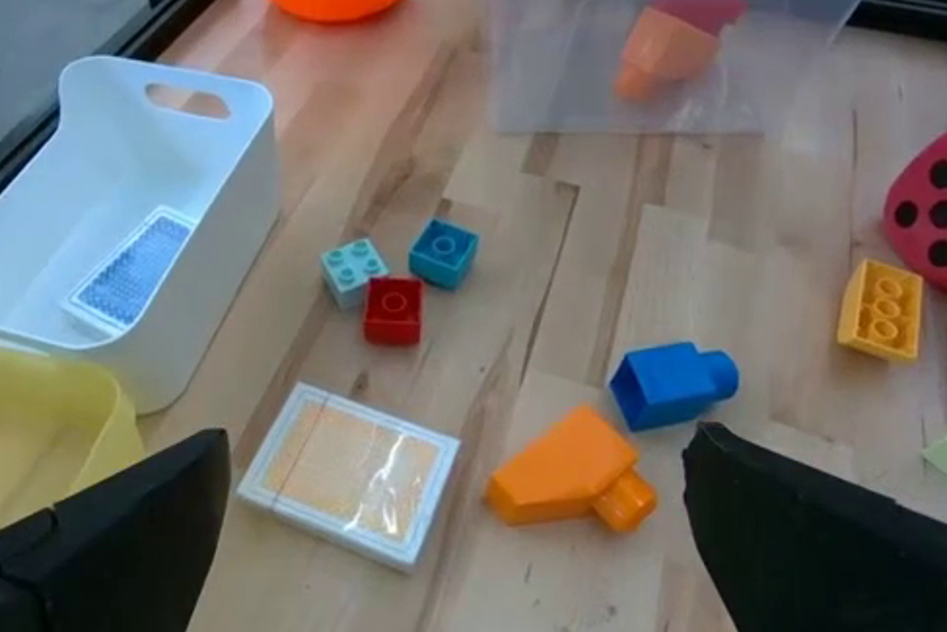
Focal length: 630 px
Which answer, right or left, is the mistaken side of the gripper where the blue brick at pixel (669, 382) sits in the camera view?
=> Left.
If the blue brick at pixel (669, 382) swapped spots with whatever lies at the centre of the frame, would the centre item head left or right?
=> Right.
